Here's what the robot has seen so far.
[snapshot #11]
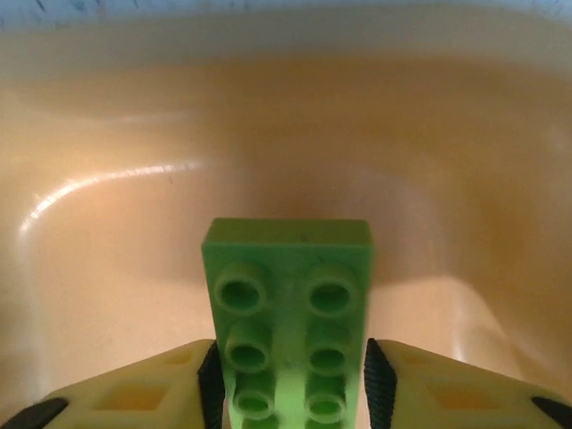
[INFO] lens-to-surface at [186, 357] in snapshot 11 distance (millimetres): 79
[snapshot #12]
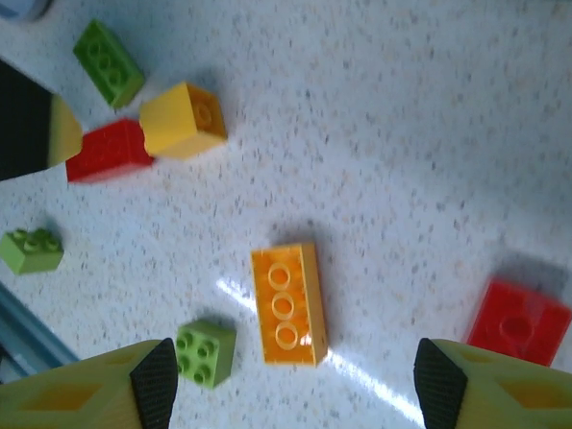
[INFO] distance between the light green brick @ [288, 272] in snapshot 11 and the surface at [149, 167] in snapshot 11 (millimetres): 60
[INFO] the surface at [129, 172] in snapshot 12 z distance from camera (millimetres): 269
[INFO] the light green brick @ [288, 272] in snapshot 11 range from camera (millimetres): 72
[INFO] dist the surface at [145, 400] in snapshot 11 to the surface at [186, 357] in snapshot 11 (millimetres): 12
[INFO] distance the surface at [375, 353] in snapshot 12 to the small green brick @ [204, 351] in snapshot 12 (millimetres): 101
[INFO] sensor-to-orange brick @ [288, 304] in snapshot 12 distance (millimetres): 201
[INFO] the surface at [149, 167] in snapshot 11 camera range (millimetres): 109
